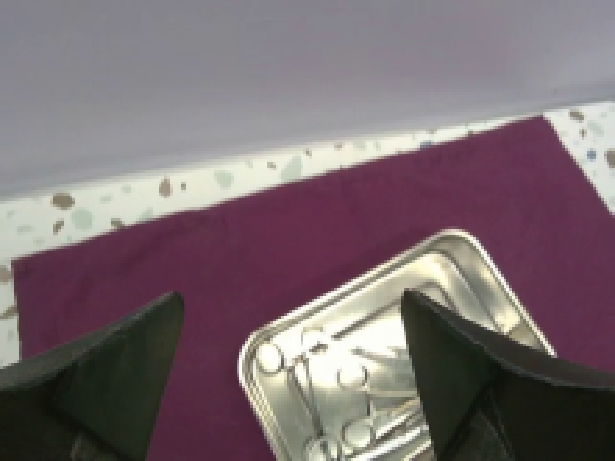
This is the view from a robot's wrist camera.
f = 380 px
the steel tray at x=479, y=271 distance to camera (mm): 356
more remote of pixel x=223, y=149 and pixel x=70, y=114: pixel x=223, y=149
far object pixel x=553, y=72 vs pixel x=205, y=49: pixel x=553, y=72
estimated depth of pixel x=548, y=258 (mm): 394
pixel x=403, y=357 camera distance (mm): 340
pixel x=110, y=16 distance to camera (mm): 235
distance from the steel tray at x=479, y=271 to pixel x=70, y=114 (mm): 385
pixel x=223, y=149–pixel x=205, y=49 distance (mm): 126
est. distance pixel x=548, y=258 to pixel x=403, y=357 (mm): 196
